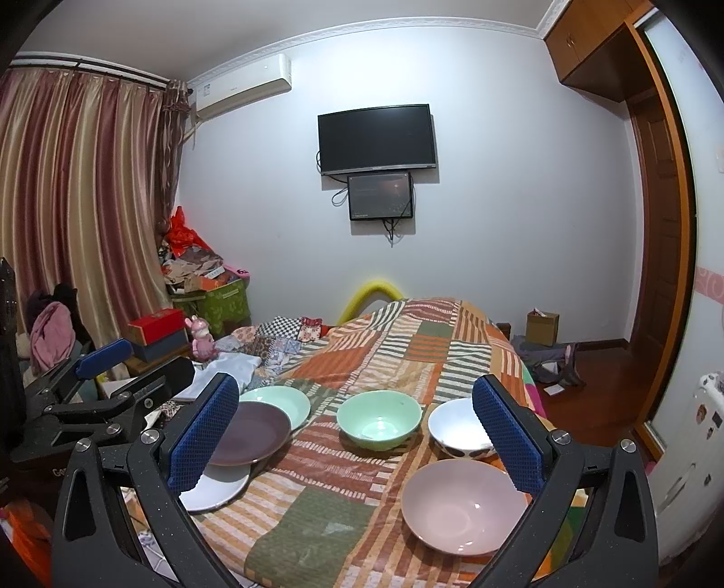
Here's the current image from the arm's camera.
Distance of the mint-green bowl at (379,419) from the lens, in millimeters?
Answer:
488 mm
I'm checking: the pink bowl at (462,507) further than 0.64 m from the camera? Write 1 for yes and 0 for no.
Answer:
0
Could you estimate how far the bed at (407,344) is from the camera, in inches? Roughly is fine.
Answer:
31 in
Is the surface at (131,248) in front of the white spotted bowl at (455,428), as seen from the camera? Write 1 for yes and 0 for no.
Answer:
0
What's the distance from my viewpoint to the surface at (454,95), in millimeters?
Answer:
1369 mm
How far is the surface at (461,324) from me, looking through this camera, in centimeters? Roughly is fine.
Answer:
88 cm
